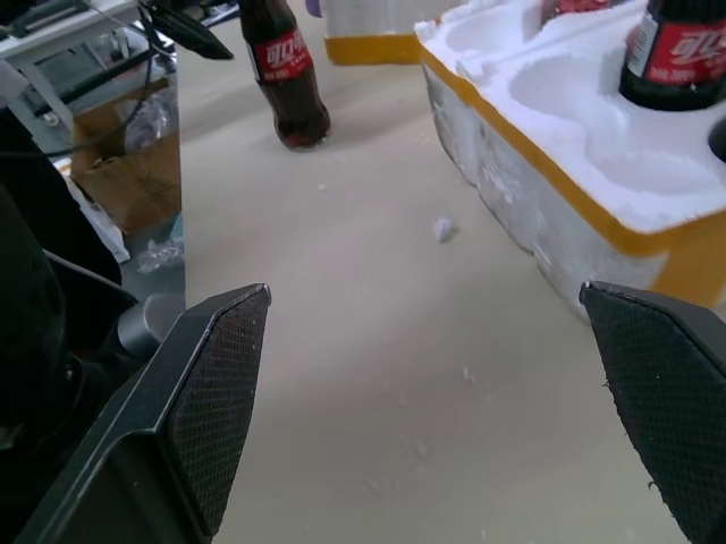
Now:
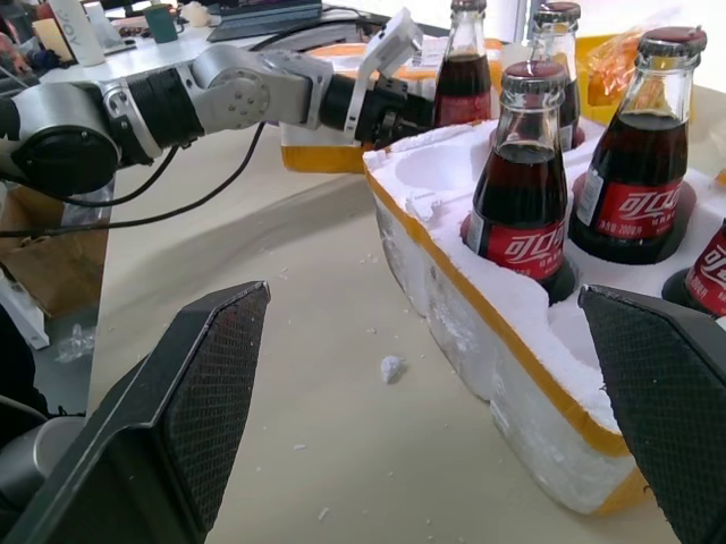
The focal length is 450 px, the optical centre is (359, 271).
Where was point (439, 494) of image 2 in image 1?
[487, 324]
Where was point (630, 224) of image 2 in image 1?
[682, 69]
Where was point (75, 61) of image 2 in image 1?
out of view
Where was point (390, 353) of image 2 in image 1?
[443, 215]
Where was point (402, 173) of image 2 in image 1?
[452, 42]
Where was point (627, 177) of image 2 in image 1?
[683, 14]
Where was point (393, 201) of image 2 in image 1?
[443, 67]
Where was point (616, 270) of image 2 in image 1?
[664, 118]
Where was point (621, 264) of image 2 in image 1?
[670, 112]
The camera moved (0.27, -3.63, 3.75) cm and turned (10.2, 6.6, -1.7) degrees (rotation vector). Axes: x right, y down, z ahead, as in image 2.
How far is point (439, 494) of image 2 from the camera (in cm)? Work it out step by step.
In image 1: (487, 324)
Lens distortion: small
With the camera's turn undone = (487, 324) rotated by (-10.2, -6.6, 1.7) degrees = (433, 409)
Disparity in y = 409 - 494 = -85 px
Pixels from centre = 409 - 271 = 138 px
Depth = (focal length * move down - pixels from centre * move ahead) / disparity = (450 * (-3.63) - 138 * 3.75) / (-85) = (-1633.5 - 517.5) / (-85) = -2151 / (-85) = 25.3 cm
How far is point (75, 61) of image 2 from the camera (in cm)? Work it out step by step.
In image 1: out of view, so can't triangulate
Depth by eye ~ 123.5 cm
